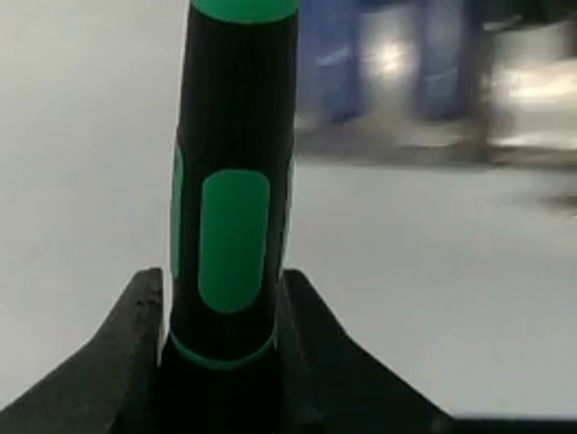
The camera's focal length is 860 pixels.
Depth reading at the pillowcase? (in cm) can't see any pillowcase
